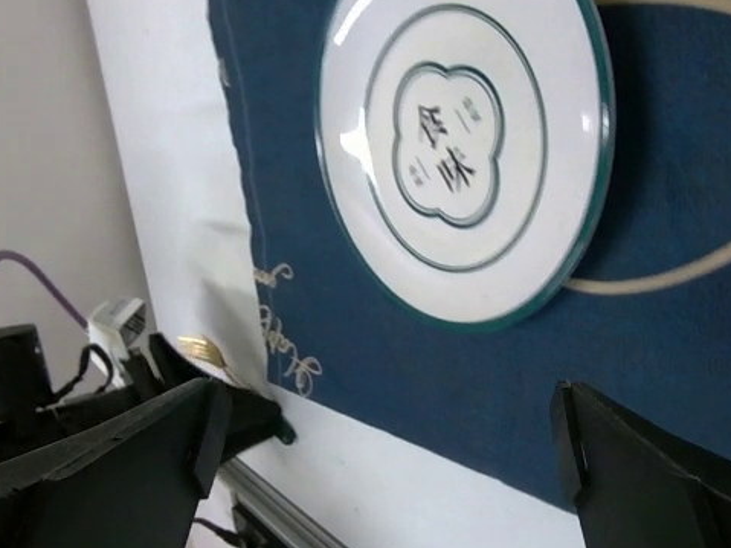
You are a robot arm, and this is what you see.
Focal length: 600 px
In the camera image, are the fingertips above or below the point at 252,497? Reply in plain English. The fingertips appear above the point at 252,497 in the camera image.
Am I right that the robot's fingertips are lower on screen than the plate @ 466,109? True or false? True.
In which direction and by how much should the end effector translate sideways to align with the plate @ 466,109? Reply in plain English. The side-to-side move that centers the gripper on the plate @ 466,109 is 29 millimeters right.
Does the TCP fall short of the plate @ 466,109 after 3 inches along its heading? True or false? true
